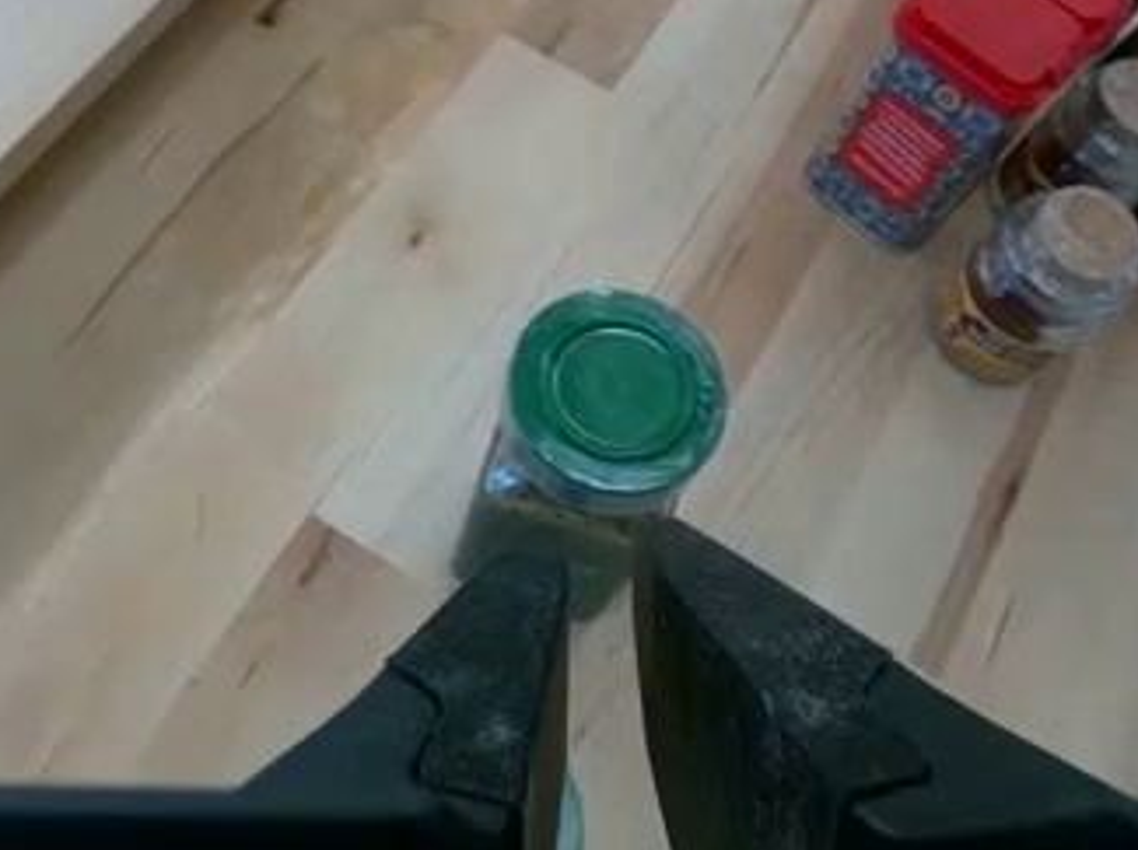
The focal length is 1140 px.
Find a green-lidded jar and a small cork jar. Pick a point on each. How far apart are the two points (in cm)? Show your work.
Green-lidded jar: at (618, 397), depth ~ 22.4 cm
Small cork jar: at (1038, 295), depth ~ 31.8 cm
Offset across the image ~ 13.3 cm
Depth offset = 31.8 - 22.4 = 9.4 cm
Straight-line distance = sqrt(offset across the image**2 + depth offset**2) = sqrt(13.3**2 + 9.4**2) = 16.3 cm
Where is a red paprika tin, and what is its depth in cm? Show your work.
Location: (1006, 19)
Opposite edges: (894, 20), (1009, 127)
Apparent span = sqrt((1009 - 894)**2 + (127 - 20)**2) = 157 px
Physical span ~ 4.3 cm
Distance from the camera = focal length * physical span / apparent span = 1140 * 4.3 / 157 = 31.2 cm
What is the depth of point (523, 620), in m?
0.082
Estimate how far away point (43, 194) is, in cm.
35.4
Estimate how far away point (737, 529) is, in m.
0.330
